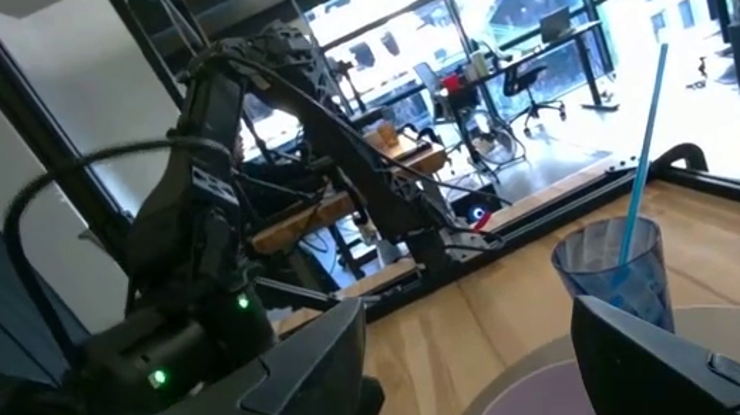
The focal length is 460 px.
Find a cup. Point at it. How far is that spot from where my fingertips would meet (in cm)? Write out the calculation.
Where the fingertips would meet: pixel (481, 320), depth ≈ 10.9 cm
Cup: pixel (629, 286), depth ≈ 35.1 cm
Ahead = object depth - fingertip depth = 35.1 - 10.9 = 24.2 cm
Right of the fingertips ≈ 13.7 cm
Down from the fingertips ≈ 1.6 cm
Total distance = √(ahead² + right² + down²) = √(24.2² + 13.7² + 1.6²) = 27.9 cm
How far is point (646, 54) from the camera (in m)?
4.62
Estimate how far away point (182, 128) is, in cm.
39.3
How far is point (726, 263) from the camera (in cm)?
47.2
